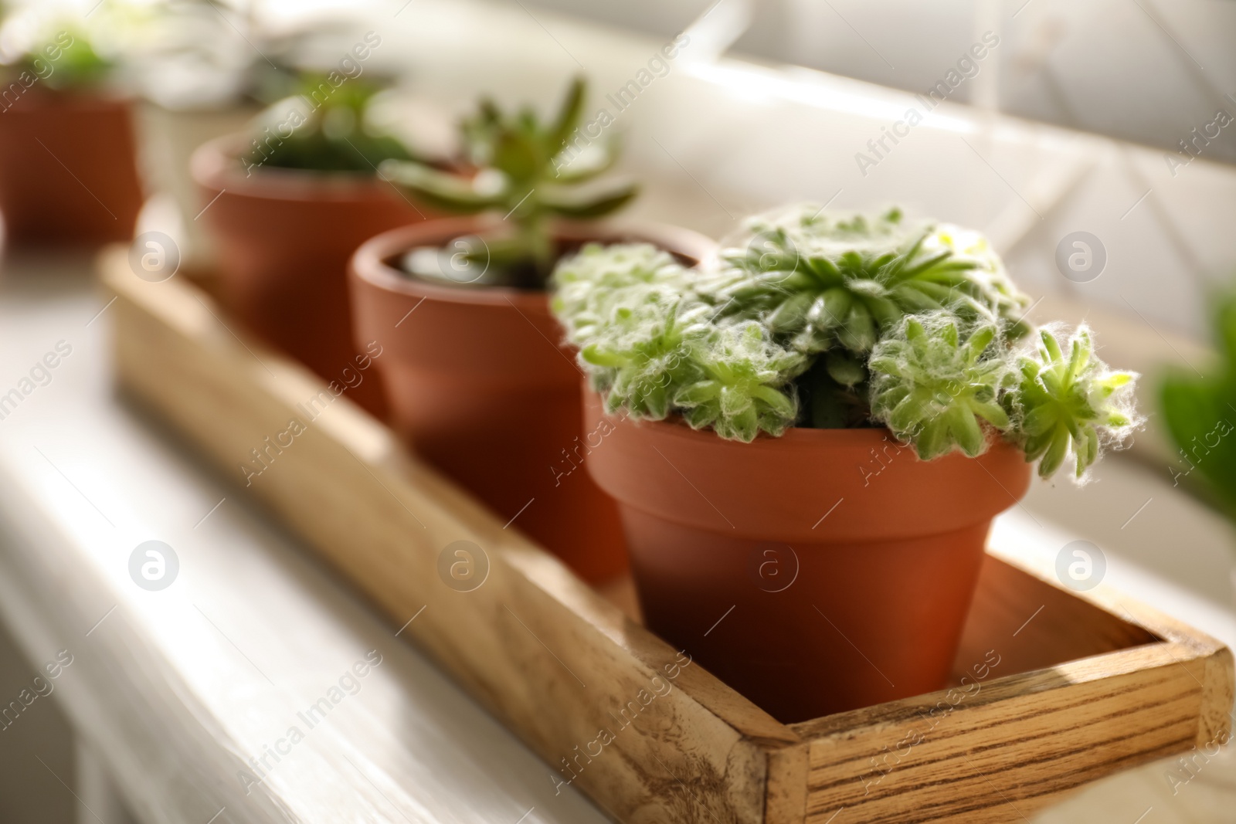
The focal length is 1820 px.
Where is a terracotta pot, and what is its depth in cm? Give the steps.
Position in the image: (803, 552)
Endpoints: (589, 471), (970, 589)
Size in the image = sqrt((970 - 589)^2 + (589 - 471)^2) = 399 px
Actual size: about 8.3 cm
Distance = focal length * actual size / size in the image = 1820 * 8.3 / 399 = 37.9 cm
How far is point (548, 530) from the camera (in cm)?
49.1
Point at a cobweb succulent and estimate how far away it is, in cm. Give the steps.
Position in the image: (840, 339)
Endpoints: (558, 299), (1131, 383)
Size in the image = sqrt((1131 - 558)^2 + (383 - 299)^2) = 579 px
Actual size: about 11.7 cm
Distance = focal length * actual size / size in the image = 1820 * 11.7 / 579 = 36.8 cm
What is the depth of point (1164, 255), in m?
0.493
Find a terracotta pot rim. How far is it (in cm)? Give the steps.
Position in the image: (786, 438)
Endpoints: (605, 415), (1013, 445)
Size in the image = sqrt((1013 - 605)^2 + (445 - 415)^2) = 409 px
Actual size: about 8.1 cm
Distance = focal length * actual size / size in the image = 1820 * 8.1 / 409 = 36.0 cm
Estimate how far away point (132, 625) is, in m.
0.469
